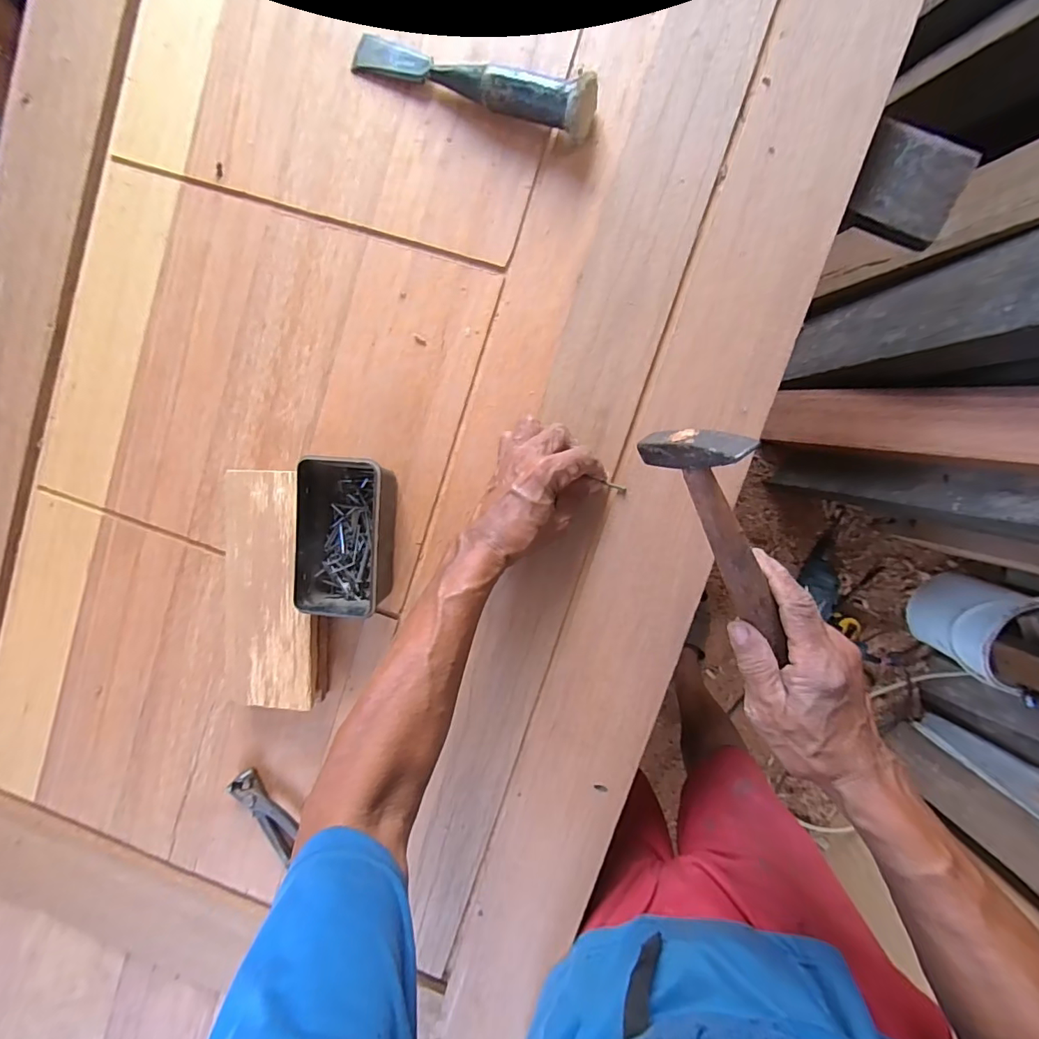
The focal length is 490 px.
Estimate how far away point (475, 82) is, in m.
0.413
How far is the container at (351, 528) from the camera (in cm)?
46.7
